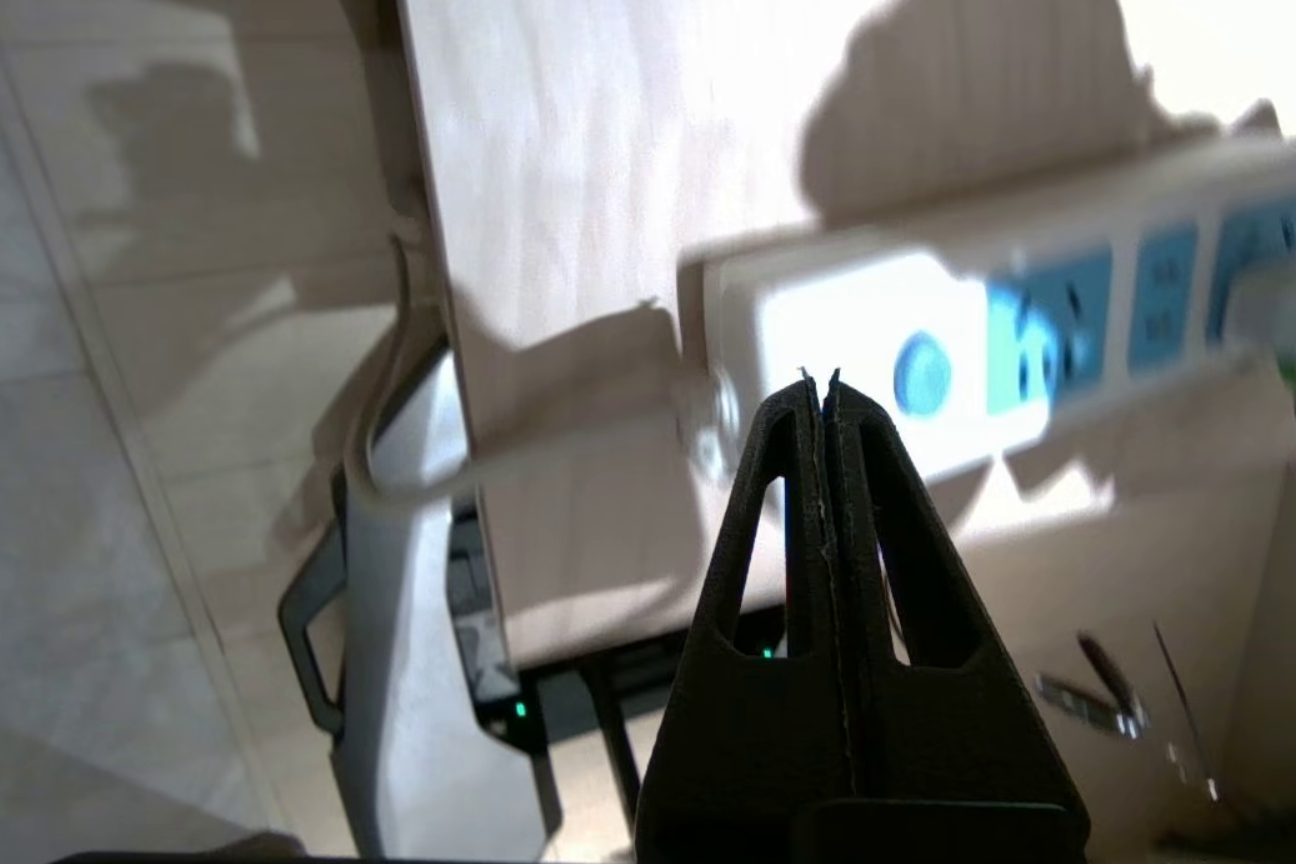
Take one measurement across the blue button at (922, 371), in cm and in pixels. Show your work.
Real size ≈ 1.9 cm
Endpoints: (922, 329), (922, 418)
Size in pixels = 418 − 329 = 89 px
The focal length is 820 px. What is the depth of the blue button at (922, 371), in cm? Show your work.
Depth = focal length × real size ÷ size in pixels = 820 × 1.9 ÷ 89 = 17.5 cm
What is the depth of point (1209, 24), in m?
0.219
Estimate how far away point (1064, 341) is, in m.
0.180
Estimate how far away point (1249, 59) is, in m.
0.230
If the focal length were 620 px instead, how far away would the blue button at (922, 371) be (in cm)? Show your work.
Depth = focal length × real size ÷ size in pixels = 620 × 1.9 ÷ 89 = 13.2 cm
